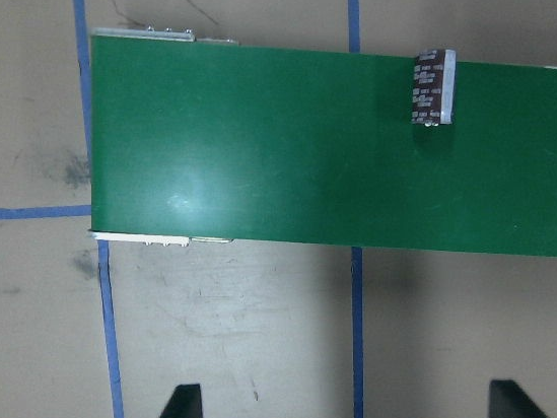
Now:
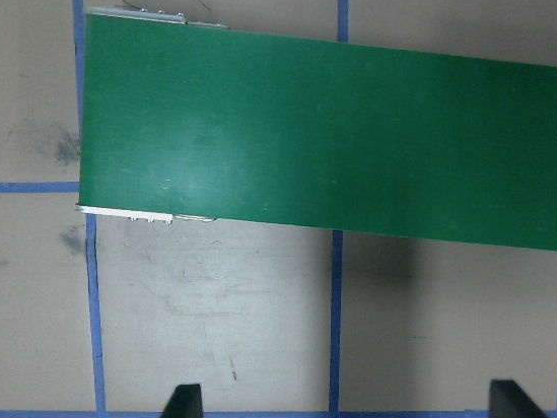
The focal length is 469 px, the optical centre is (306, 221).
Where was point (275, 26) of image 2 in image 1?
[283, 38]
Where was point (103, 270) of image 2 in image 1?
[118, 294]
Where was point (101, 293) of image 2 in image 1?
[117, 317]
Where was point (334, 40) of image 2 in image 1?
[345, 50]
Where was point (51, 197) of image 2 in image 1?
[61, 222]
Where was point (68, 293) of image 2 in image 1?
[83, 319]
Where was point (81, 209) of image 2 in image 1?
[94, 236]
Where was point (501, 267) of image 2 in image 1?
[525, 274]
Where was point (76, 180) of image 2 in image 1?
[86, 203]
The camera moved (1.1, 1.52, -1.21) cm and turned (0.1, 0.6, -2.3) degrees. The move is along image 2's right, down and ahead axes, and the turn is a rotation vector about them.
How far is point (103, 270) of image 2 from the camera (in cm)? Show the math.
Same point in image 1: (118, 294)
Lens distortion: small
Corrected for the turn = (118, 294) rotated by (-0.1, -0.6, 2.3) degrees = (109, 287)
Parallax in y = 287 − 270 = 17 px
Pixels from centre = 287 − 221 = 66 px
Depth = (focal length × move down − pixels from centre × move ahead) ÷ parallax = (469 × 1.52 − 66 × (-1.21)) ÷ 17 = (712.88 − (-79.86)) ÷ 17 = 792.74 ÷ 17 = 46.6 cm
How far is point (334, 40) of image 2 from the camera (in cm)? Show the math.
Same point in image 1: (345, 50)
Lens distortion: small
Corrected for the turn = (345, 50) rotated by (-0.1, -0.6, 2.3) degrees = (347, 53)
Parallax in x = 347 − 334 = 13 px
Pixels from centre = 347 − 306 = 41 px
Depth = (focal length × move right − pixels from centre × move ahead) ÷ parallax = (469 × 1.1 − 41 × (-1.21)) ÷ 13 = (515.9 − (-49.61)) ÷ 13 = 565.51 ÷ 13 = 43.5 cm
